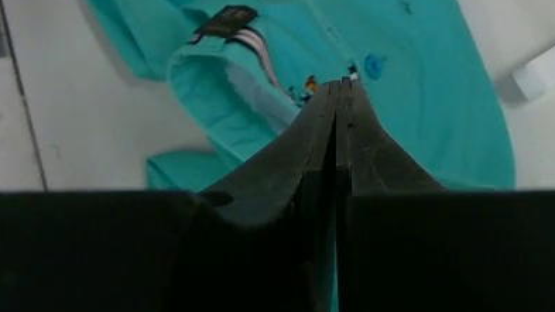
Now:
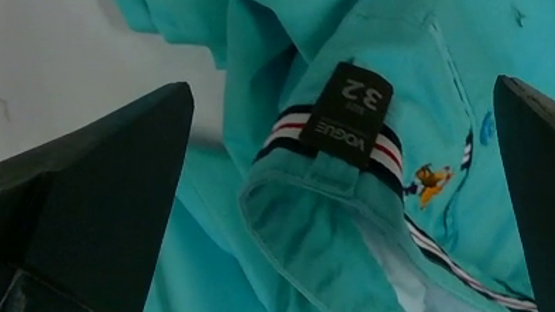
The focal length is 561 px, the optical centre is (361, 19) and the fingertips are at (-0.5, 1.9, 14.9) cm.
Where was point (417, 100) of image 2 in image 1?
[290, 31]
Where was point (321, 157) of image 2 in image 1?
[203, 39]
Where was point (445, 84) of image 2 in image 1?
[318, 27]
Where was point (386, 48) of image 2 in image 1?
[263, 2]
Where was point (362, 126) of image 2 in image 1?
[231, 24]
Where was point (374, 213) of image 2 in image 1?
[235, 60]
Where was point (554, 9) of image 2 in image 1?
[445, 3]
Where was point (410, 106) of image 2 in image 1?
[280, 29]
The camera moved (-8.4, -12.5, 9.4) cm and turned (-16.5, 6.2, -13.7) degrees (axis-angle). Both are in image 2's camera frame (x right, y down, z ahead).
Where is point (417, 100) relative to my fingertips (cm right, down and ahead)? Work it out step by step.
In image 1: (290, 31)
Lens distortion: small
With the camera's turn undone = (290, 31) rotated by (16.5, -6.2, 13.7) degrees = (242, -160)
Parallax in y = -160 - 100 = -260 px
Pixels from centre = -160 - 19 = -179 px
Depth = (focal length * move down - pixels from centre * move ahead) / parallax = (561 * (-12.5) - (-179) * 9.4) / (-260) = (-7012.5 - (-1682.6)) / (-260) = -5329.9 / (-260) = 20.5 cm
Right of the camera = (x - centre x) * depth / focal length = (417 - 361) * 20.5 / 561 = 2.0 cm
Down from the camera = (y - centre y) * depth / focal length = (100 - 19) * 20.5 / 561 = 3.0 cm
Offset = (right, down, depth) - fingertips = (2.0, 3.0, 20.5) - (-0.5, 1.9, 14.9) = (2.5, 1.1, 5.6) cm
Between the fingers? no
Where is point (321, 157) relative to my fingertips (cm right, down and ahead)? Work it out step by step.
In image 1: (203, 39)
Lens distortion: small
With the camera's turn undone = (203, 39) rotated by (16.5, -6.2, 13.7) degrees = (147, -176)
Parallax in y = -176 - 157 = -333 px
Pixels from centre = -176 - 19 = -195 px
Depth = (focal length * move down - pixels from centre * move ahead) / parallax = (561 * (-12.5) - (-195) * 9.4) / (-333) = (-7012.5 - (-1833)) / (-333) = -5179.5 / (-333) = 15.6 cm
Right of the camera = (x - centre x) * depth / focal length = (321 - 361) * 15.6 / 561 = -1.1 cm
Down from the camera = (y - centre y) * depth / focal length = (157 - 19) * 15.6 / 561 = 3.8 cm
Offset = (right, down, depth) - fingertips = (-1.1, 3.8, 15.6) - (-0.5, 1.9, 14.9) = (-0.6, 1.9, 0.7) cm
Between the fingers? maybe
